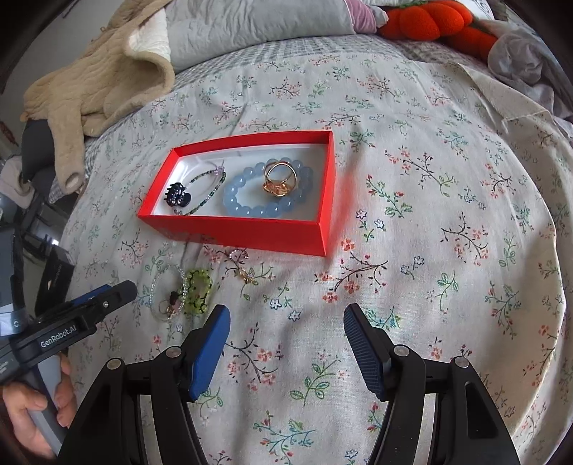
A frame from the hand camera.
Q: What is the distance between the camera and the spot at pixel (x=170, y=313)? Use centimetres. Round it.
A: That's 20 cm.
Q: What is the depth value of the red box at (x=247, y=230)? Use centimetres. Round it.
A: The depth is 16 cm.
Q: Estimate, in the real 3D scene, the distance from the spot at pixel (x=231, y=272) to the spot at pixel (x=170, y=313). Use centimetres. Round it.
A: I get 9 cm.
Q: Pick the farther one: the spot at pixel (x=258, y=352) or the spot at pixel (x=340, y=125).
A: That's the spot at pixel (x=340, y=125).
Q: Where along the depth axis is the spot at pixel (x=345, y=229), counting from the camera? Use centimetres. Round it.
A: 18 cm.
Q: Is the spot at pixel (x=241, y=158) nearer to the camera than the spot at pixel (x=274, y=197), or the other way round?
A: Looks like the spot at pixel (x=274, y=197).
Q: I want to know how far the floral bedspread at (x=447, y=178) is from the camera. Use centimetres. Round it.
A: That's 18 cm.
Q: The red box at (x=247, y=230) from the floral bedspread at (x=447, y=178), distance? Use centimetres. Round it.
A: Close to 21 cm.
